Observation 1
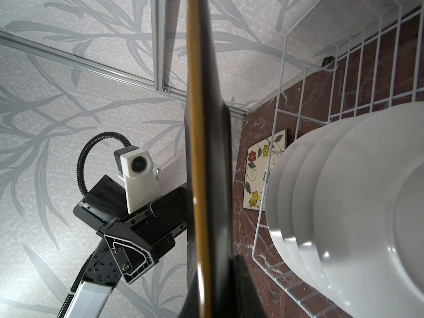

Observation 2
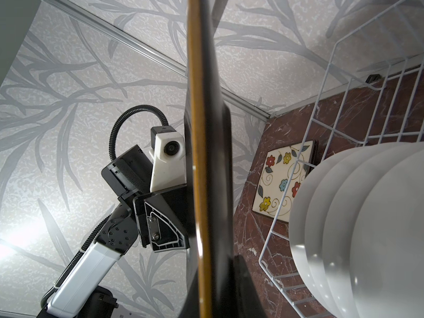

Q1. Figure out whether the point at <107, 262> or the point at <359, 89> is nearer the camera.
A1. The point at <107, 262>.

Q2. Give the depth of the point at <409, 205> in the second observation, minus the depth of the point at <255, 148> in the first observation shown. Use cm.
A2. -48.9cm.

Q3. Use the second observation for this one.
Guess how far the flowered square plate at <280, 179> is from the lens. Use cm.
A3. 53.3cm.

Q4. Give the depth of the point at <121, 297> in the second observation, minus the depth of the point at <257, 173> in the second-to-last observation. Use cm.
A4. 16.1cm.

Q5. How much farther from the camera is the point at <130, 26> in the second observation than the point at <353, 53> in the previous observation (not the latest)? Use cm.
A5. 29.6cm.

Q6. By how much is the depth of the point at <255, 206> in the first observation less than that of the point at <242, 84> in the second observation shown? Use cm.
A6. 15.1cm.

